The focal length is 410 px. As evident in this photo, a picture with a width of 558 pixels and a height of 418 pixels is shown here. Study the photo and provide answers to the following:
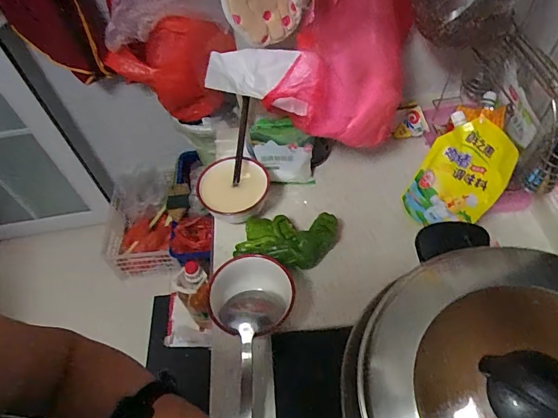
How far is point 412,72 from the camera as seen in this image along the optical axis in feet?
2.499

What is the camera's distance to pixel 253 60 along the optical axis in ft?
1.991

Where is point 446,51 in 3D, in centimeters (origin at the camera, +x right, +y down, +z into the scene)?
(29.2, -27.4, 71.1)

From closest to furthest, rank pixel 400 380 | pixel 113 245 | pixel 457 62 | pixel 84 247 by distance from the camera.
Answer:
pixel 400 380 < pixel 457 62 < pixel 113 245 < pixel 84 247

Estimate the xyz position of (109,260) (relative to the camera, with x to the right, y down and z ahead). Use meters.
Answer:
(-0.642, 0.197, 1.545)

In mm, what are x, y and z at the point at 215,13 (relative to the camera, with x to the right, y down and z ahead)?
(-156, -483, 1006)

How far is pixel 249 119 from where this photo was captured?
0.745 metres

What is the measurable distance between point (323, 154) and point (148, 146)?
938 mm

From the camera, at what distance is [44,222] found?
1.695 meters

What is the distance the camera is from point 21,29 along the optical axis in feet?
3.854

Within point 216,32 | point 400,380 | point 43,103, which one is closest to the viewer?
point 400,380

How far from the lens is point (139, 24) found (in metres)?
1.005

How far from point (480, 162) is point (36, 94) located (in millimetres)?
1325

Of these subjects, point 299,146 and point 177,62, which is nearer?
point 299,146

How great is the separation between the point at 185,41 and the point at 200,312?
856 mm

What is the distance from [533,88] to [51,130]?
4.683 feet

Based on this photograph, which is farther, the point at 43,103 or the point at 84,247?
the point at 84,247

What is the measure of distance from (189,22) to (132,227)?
0.974 meters

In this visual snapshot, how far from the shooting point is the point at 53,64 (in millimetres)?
1261

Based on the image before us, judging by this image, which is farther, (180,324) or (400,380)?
(180,324)

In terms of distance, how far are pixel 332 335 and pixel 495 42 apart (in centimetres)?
55.5

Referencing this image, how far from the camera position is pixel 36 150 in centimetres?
146.3

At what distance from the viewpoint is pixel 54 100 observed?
1.357m
